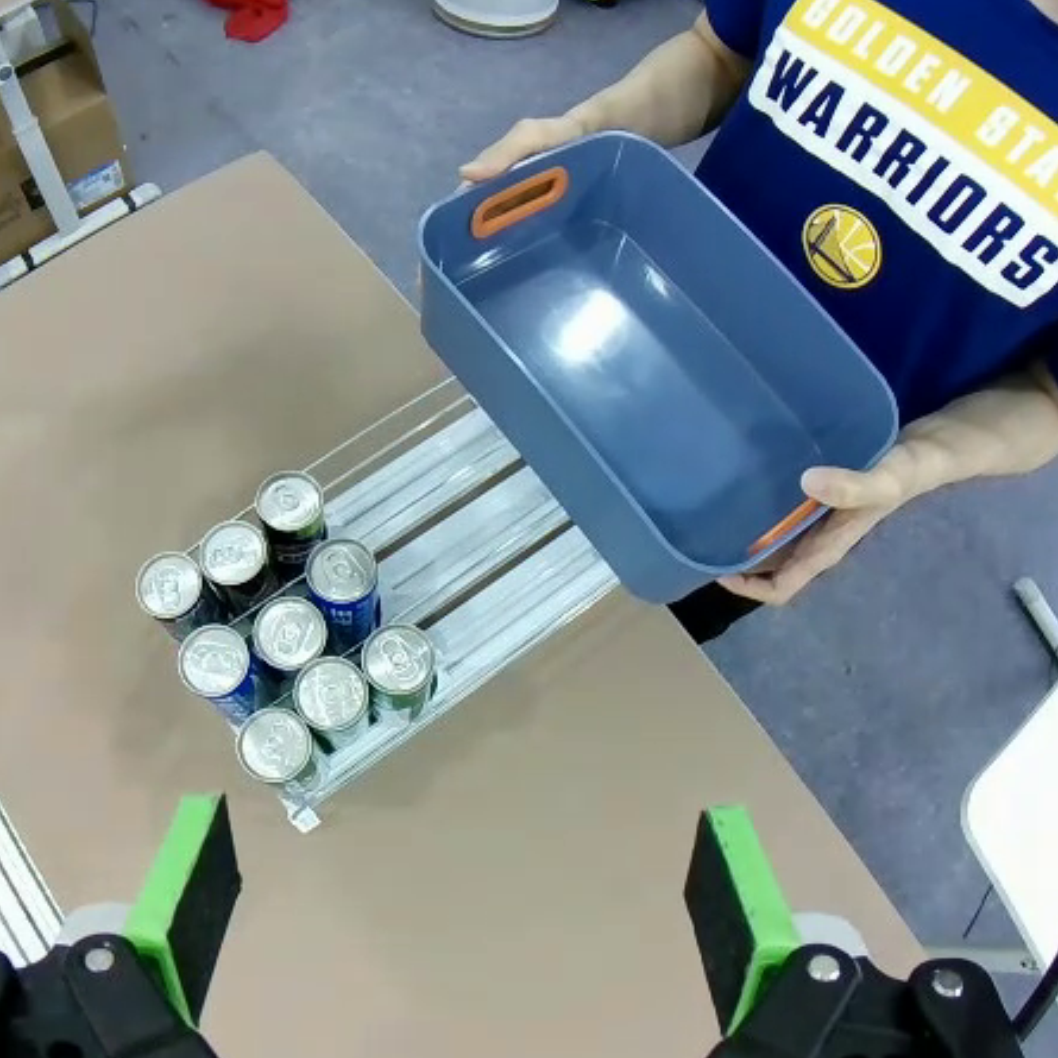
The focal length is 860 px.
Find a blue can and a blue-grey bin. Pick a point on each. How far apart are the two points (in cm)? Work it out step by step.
Blue can: pixel (341, 564), depth ≈ 61.5 cm
Blue-grey bin: pixel (647, 355), depth ≈ 58.0 cm
Offset in the image plane ≈ 26.3 cm
Depth offset = 61.5 − 58.0 = 3.5 cm
Straight-line distance = √(offset in the image plane² + depth offset²) = √(26.3² + 3.5²) = 26.5 cm
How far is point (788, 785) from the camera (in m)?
0.718
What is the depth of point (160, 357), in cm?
82.7
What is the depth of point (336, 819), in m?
0.692
